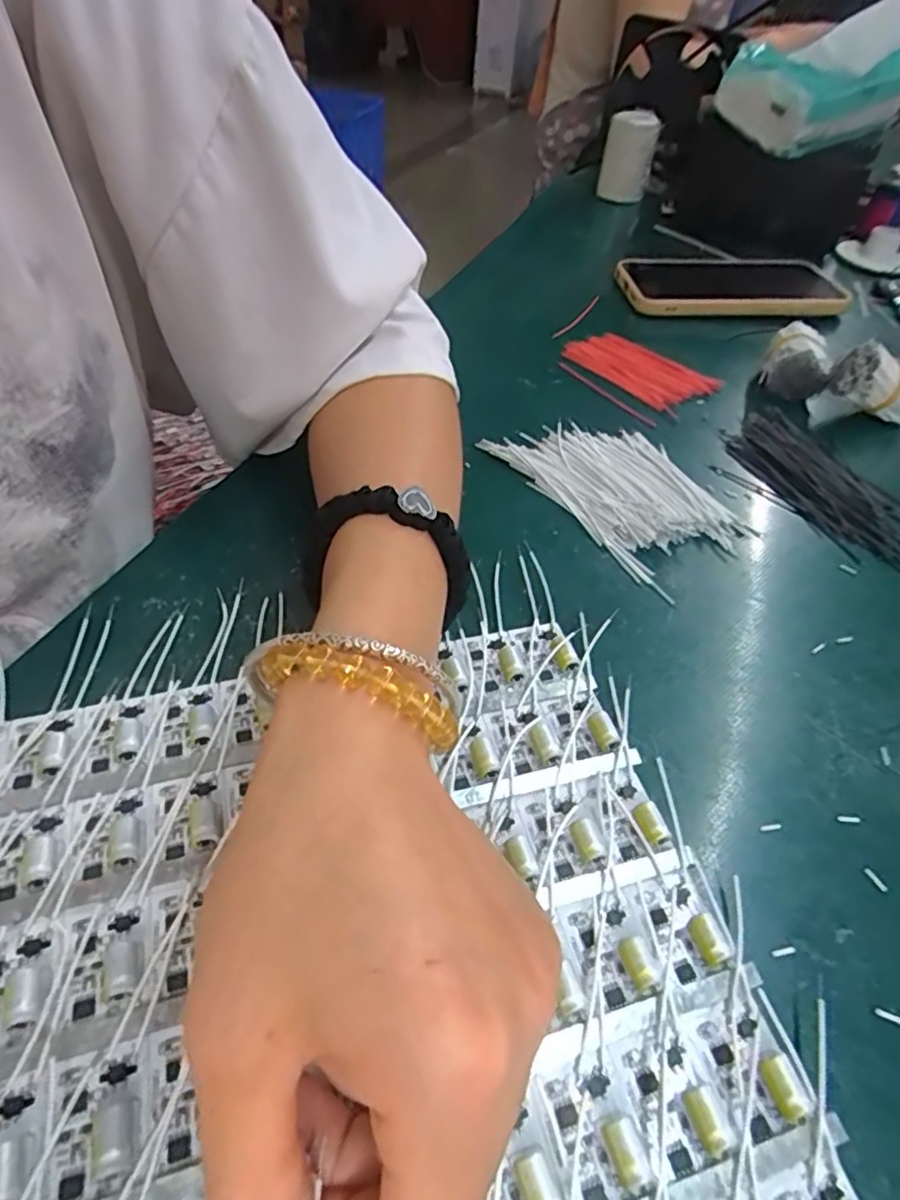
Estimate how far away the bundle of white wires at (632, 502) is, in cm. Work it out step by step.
Edge pixels: (480, 440), (673, 604)
True size ≈ 13.0 cm
Apparent size = √((673 - 480)² + (604 - 440)²) = 253 px
Focal length ≈ 640 px
Distance = focal length · true size / apparent size = 640 · 13.0 / 253 = 32.9 cm
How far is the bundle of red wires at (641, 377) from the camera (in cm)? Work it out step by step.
Edge pixels: (569, 341), (696, 398)
True size ≈ 9.1 cm
Apparent size = √((696 - 569)² + (398 - 341)²) = 139 px
Distance = focal length · true size / apparent size = 640 · 9.1 / 139 = 41.9 cm
